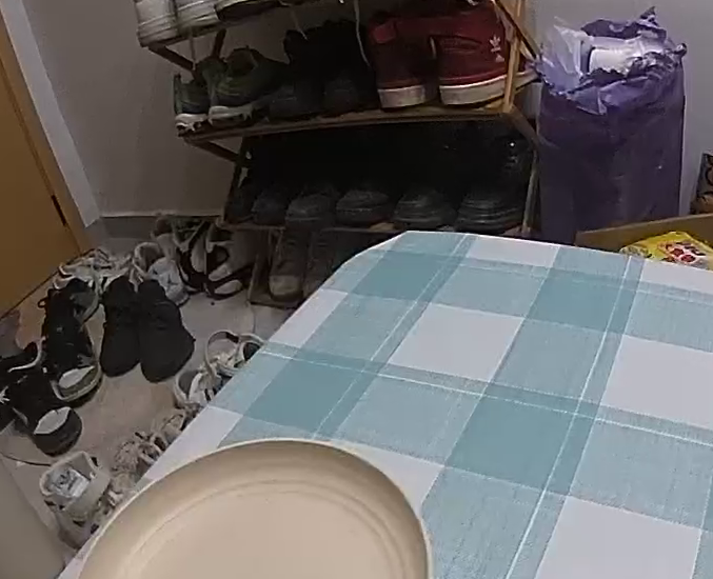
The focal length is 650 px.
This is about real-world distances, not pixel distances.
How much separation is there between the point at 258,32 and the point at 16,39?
3.286 ft

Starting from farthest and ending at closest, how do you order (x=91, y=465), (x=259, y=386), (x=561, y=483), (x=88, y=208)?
(x=88, y=208) → (x=91, y=465) → (x=259, y=386) → (x=561, y=483)

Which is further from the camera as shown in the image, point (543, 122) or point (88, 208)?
point (88, 208)

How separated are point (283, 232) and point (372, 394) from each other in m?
1.06

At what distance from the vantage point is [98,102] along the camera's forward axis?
5.910 ft

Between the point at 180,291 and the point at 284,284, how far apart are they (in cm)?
28.7

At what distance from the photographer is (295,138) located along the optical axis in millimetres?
1325

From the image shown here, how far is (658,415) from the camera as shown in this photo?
0.36 meters

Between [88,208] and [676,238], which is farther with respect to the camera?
[88,208]

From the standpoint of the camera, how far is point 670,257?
0.78 m

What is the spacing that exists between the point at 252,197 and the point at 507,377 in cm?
100.3

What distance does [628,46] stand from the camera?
785 millimetres

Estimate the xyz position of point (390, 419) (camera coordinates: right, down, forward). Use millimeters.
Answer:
(21, 82, 401)

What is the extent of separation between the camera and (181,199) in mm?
1863

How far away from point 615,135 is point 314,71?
1.759 ft

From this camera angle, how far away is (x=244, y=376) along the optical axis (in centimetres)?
47.3

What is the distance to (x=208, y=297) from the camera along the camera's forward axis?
1.53 m

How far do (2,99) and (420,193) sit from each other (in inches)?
54.88

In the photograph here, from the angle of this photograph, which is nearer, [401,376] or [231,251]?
[401,376]

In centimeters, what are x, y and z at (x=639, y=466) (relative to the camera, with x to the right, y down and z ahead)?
(15.8, 9.3, 32.6)

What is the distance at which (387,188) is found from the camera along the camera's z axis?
1159 millimetres

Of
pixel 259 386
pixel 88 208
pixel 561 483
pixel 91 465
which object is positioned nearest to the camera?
pixel 561 483

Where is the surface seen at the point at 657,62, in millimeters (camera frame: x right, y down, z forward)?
(355, -300, 705)
